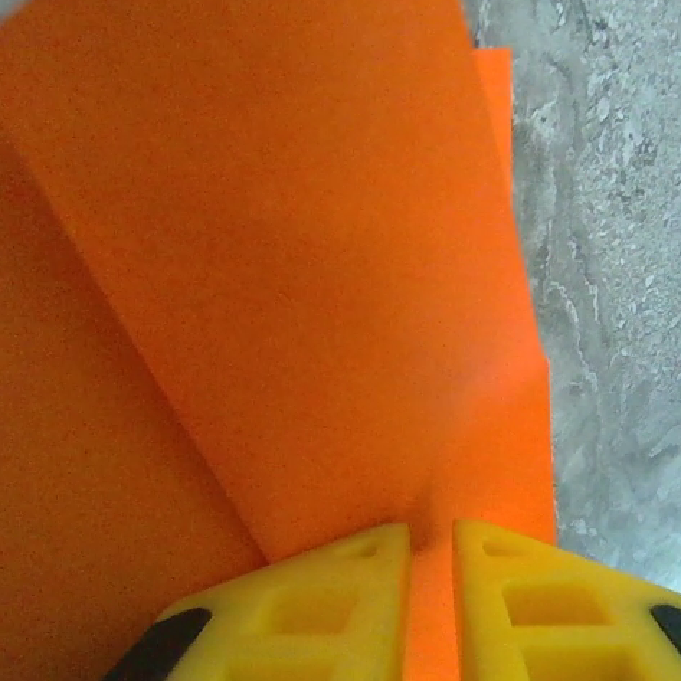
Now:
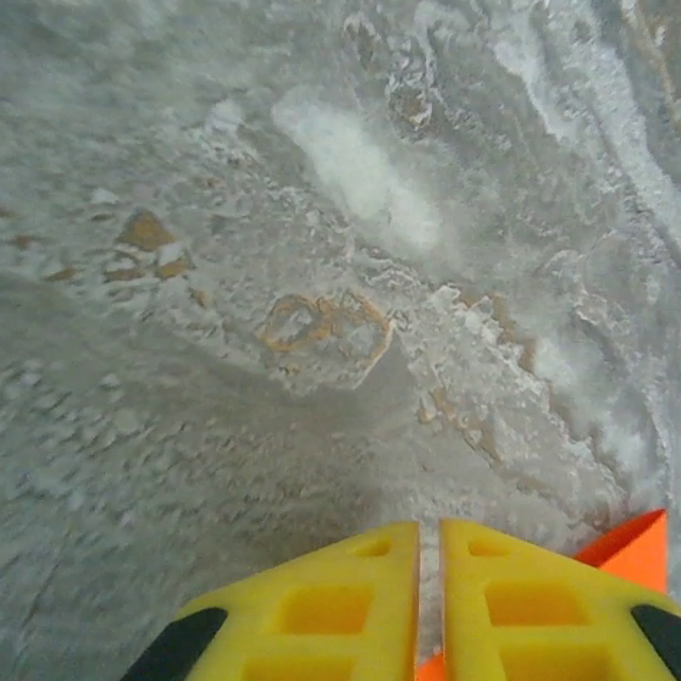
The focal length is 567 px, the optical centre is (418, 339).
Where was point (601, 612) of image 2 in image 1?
on the gripper
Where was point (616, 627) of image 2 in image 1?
on the gripper
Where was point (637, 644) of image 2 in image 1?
on the gripper
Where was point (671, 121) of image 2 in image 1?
out of view
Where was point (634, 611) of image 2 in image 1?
on the gripper
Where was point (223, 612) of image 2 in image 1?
on the gripper
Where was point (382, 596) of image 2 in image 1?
on the gripper
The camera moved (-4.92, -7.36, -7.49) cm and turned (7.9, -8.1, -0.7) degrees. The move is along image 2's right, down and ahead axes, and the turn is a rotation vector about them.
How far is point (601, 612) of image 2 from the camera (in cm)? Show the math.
Same point in image 1: it moves with the camera, so can't triangulate
Depth by eye ~ 6.1 cm
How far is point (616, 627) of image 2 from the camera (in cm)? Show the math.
Same point in image 1: it moves with the camera, so can't triangulate
Depth by eye ~ 5.9 cm
